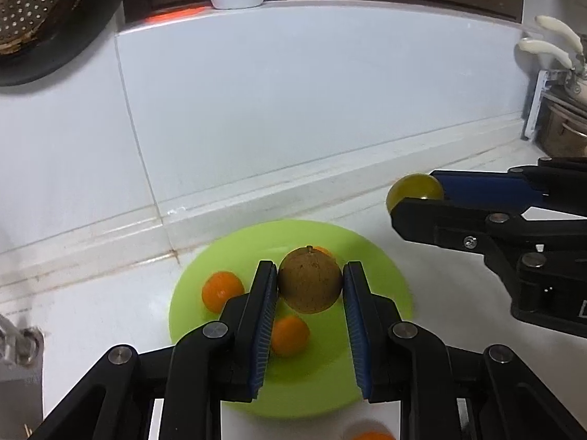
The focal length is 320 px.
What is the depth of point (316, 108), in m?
0.353
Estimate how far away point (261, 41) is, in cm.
28.5
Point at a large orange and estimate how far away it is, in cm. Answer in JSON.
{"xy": [222, 285], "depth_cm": 25.9}
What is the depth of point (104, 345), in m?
0.234
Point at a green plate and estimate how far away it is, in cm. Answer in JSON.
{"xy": [317, 382], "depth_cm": 21.2}
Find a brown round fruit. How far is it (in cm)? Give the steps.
Pixel: (308, 273)
Opposite edges: (281, 265), (337, 298)
Apparent size = sqrt((337 - 281)^2 + (298 - 265)^2) = 65 px
Real size: about 2.5 cm
Depth = focal length * real size / apparent size = 320 * 2.5 / 65 = 12.3 cm
